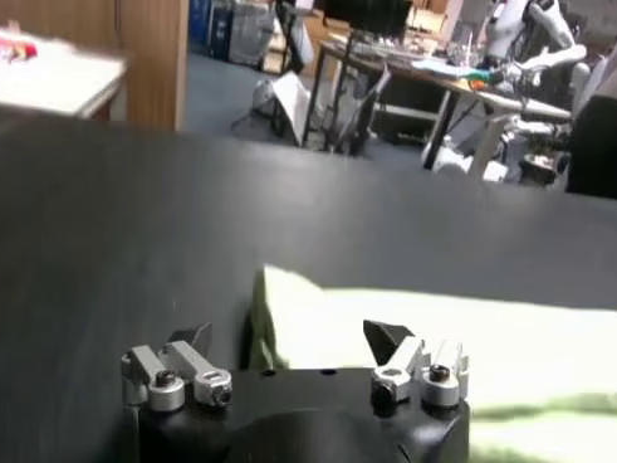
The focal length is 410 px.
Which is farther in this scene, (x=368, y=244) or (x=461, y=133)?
(x=461, y=133)

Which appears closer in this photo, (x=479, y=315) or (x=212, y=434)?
(x=212, y=434)

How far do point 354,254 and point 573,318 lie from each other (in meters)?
0.176

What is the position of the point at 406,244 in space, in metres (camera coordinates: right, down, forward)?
(0.094, 0.013, 0.409)

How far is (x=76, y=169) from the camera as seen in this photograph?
389 mm

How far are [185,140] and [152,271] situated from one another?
0.276 meters

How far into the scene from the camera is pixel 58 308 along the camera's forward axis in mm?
235

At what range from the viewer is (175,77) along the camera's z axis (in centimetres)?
90.7

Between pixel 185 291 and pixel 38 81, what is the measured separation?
565mm

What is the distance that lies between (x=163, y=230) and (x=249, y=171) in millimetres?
165

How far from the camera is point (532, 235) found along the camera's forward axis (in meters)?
0.496

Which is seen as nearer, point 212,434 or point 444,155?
point 212,434

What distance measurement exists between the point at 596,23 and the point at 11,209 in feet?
27.935

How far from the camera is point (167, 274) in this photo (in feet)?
0.942

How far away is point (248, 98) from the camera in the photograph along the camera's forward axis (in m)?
4.321

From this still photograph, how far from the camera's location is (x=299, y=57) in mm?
3662

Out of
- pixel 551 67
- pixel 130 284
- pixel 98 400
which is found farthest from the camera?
pixel 551 67

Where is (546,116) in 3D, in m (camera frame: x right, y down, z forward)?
(0.890, -0.433, 1.628)

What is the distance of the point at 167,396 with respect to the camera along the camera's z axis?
14.6 cm

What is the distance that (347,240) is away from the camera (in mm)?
390

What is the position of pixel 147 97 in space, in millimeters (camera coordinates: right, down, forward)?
(-415, -344, 1029)

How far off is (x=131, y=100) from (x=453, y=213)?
3.068 feet

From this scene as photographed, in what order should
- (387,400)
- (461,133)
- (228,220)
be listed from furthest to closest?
(461,133) > (228,220) > (387,400)
